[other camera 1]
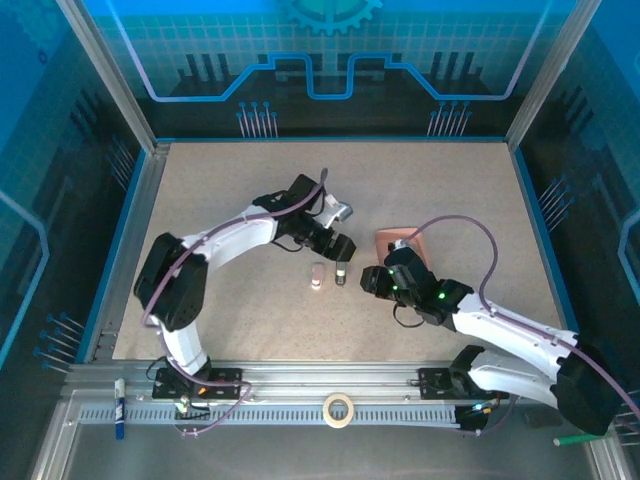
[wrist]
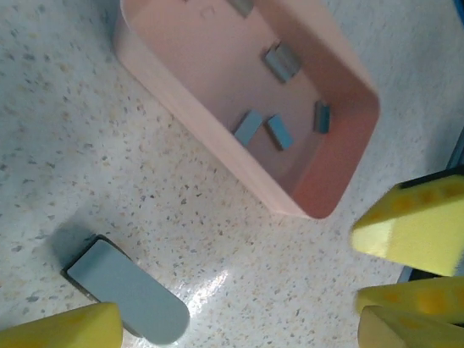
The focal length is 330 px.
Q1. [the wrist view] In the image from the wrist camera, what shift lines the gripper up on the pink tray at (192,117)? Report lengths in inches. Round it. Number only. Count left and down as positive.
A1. [1, -1]

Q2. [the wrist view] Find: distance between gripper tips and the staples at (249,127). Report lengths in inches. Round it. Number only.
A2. 7

